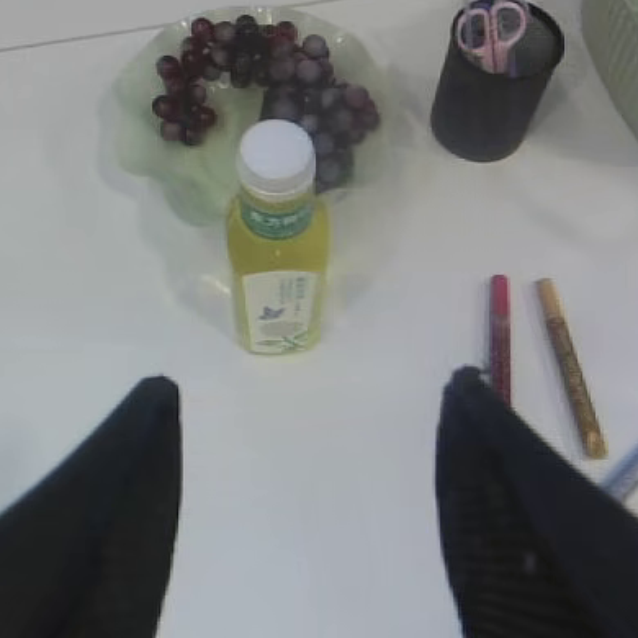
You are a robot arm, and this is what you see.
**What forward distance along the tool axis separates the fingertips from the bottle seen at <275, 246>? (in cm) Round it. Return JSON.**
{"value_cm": 31}

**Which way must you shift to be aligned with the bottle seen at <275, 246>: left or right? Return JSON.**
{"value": "left"}

